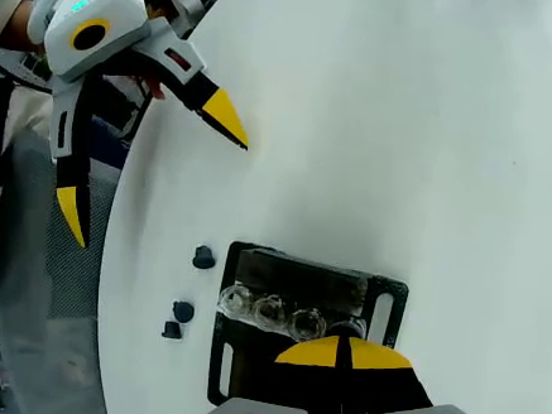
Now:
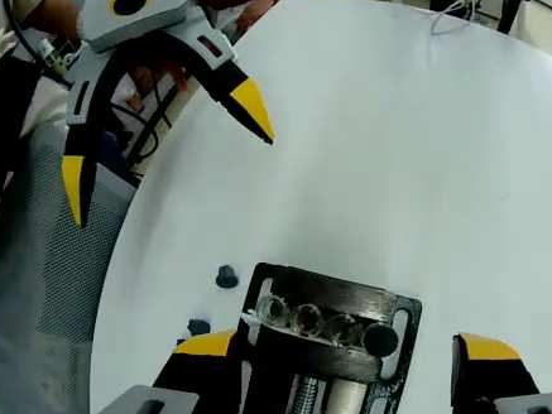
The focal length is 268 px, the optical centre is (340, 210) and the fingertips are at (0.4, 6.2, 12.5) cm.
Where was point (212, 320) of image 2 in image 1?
[195, 302]
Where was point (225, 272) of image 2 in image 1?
[202, 252]
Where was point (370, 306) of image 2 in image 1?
[341, 296]
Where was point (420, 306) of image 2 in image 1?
[406, 290]
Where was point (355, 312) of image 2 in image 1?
[324, 304]
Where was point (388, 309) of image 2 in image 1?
[359, 300]
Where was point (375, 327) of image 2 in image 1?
[337, 324]
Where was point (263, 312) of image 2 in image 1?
[227, 302]
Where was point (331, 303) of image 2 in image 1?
[299, 293]
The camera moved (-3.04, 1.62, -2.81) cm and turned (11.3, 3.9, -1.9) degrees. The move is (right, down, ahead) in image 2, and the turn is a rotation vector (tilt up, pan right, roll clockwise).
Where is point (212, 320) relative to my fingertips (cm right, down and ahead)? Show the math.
Same point in image 1: (195, 302)
Lens distortion: too large to triangulate
Estimated depth: about 19.6 cm
Right of the camera: about -11.0 cm
Down from the camera: about 9.4 cm
From the fingertips = (right, down, depth) - fingertips = (-11.0, 9.4, 19.6) - (0.4, 6.2, 12.5) = (-11.4, 3.2, 7.1) cm
Is that point where the fingertips would close? no
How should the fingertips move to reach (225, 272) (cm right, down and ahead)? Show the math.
Same point in image 1: (202, 252)
Lens distortion: too large to triangulate
Estimated depth: about 20.1 cm
Right of the camera: about -9.4 cm
Down from the camera: about 5.0 cm
From the fingertips = (right, down, depth) - fingertips = (-9.4, 5.0, 20.1) - (0.4, 6.2, 12.5) = (-9.8, -1.2, 7.6) cm
Is that point where the fingertips would close? no
